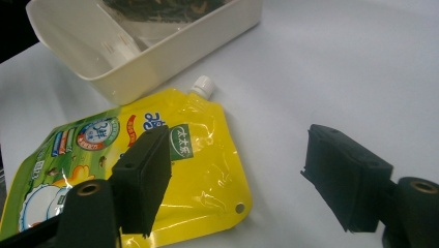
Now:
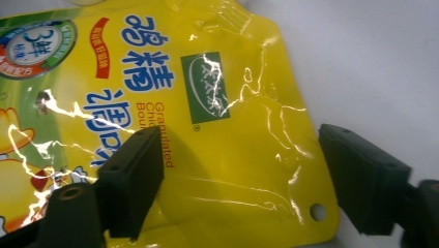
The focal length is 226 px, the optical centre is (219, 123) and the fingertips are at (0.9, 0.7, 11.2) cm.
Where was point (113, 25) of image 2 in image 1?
[138, 120]
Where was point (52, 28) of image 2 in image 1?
[106, 122]
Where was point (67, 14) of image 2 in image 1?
[114, 113]
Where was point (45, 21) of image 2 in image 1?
[103, 118]
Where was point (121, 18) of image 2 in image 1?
[142, 114]
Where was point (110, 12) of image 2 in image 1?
[136, 111]
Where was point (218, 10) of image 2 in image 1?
[191, 100]
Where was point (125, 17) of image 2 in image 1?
[144, 114]
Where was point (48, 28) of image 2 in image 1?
[104, 122]
